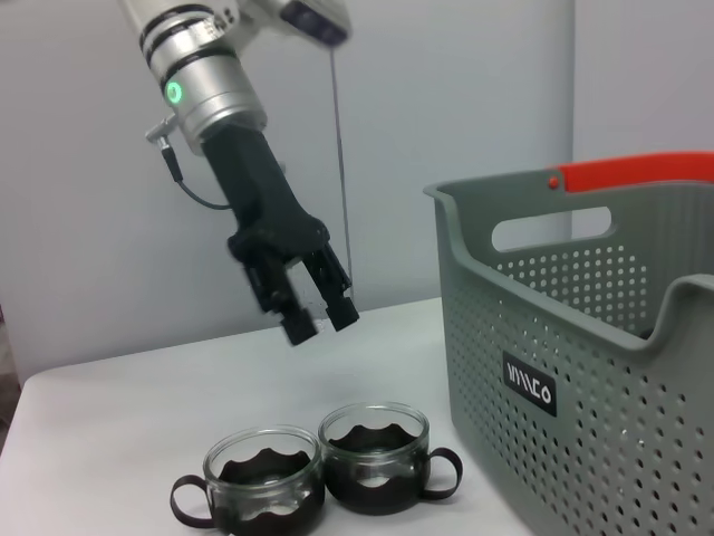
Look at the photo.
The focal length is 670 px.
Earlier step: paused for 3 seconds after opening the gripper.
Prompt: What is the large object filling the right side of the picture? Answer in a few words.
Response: A grey perforated plastic basket

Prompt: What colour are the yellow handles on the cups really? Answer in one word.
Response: Black

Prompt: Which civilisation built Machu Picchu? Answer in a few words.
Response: The Inca

Prompt: Find the depth of the spot at pixel (413, 36).
Response: 32.0 inches

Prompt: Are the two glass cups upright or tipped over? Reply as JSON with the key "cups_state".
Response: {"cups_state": "upright"}

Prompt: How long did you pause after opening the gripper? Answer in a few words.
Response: 3 seconds

